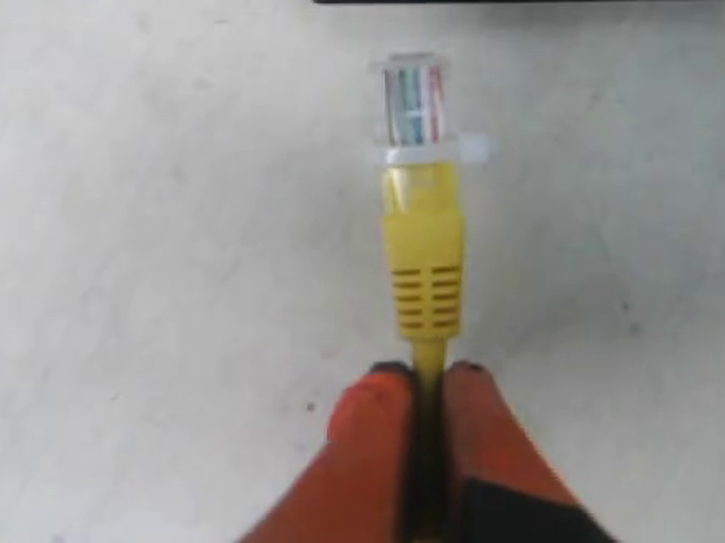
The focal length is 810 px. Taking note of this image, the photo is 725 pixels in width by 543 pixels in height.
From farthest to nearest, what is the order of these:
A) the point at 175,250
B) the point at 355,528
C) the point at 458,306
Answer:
the point at 175,250, the point at 458,306, the point at 355,528

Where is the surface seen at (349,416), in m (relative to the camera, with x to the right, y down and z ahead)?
(-0.001, 0.017, 0.100)

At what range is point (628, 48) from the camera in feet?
0.485

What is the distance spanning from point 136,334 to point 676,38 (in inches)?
4.43

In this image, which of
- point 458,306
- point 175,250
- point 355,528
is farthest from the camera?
point 175,250

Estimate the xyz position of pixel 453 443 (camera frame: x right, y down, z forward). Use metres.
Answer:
(0.010, 0.019, 0.093)

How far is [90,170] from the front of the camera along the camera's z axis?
0.147m

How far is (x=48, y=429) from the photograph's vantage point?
0.146m

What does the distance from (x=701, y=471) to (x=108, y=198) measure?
11.6 centimetres

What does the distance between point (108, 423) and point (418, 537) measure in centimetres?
6.2

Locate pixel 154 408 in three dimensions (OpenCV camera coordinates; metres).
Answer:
(-0.036, 0.023, 0.146)

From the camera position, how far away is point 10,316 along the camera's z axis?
0.146 metres

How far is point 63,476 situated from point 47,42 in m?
0.075

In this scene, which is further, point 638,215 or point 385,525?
point 638,215

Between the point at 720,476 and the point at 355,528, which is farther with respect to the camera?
the point at 720,476

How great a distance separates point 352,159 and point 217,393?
0.156 ft

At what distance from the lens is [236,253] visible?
0.481 ft

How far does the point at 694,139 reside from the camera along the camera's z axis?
0.484 feet

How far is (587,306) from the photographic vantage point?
0.147 m

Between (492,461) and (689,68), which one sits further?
(689,68)

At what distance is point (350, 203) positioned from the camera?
0.147m

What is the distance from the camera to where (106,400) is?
146mm
